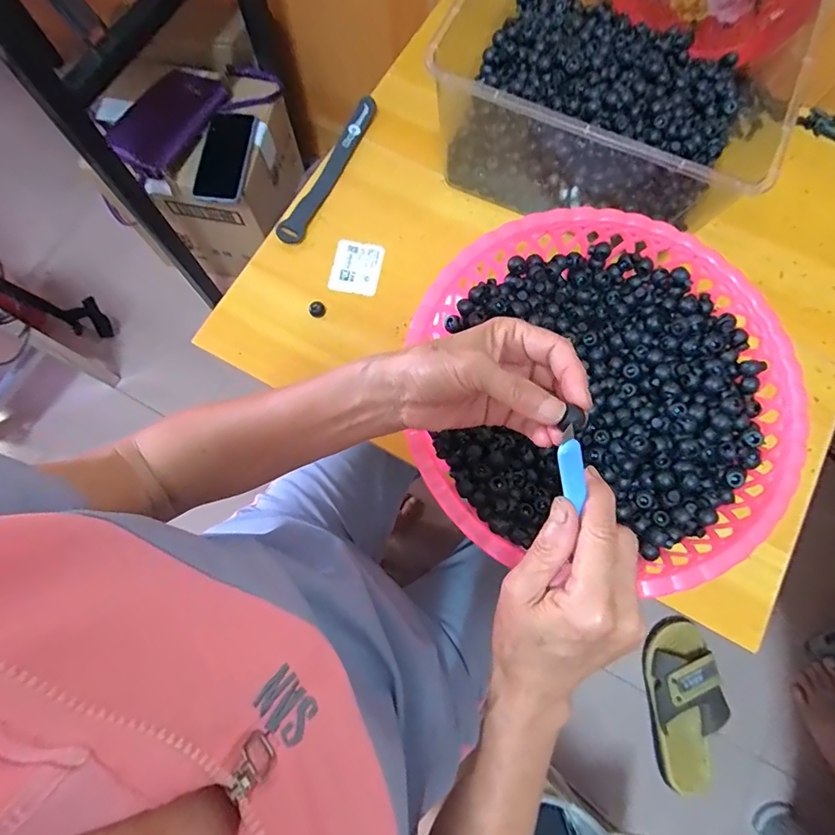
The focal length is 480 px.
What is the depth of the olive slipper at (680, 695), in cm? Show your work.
Edge pixels: (674, 616), (702, 793)
True size across the line of sight ≈ 30.4 cm
Apparent size = √((702 − 674)² + (793 − 616)²) = 179 px
Depth = focal length × true size / apparent size = 480 × 30.4 / 179 = 81.5 cm
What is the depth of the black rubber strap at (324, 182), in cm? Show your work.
Edge pixels: (375, 103), (283, 242)
True size across the line of sight ≈ 18.3 cm
Apparent size = √((375 − 283)² + (242 − 103)²) = 167 px
Depth = focal length × true size / apparent size = 480 × 18.3 / 167 = 52.6 cm
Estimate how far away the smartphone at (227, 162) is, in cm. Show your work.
Edge pixels: (236, 113), (214, 200)
True size across the line of sight ≈ 14.7 cm
Apparent size = √((236 − 214)² + (200 − 113)²) = 90 px
Depth = focal length × true size / apparent size = 480 × 14.7 / 90 = 78.4 cm
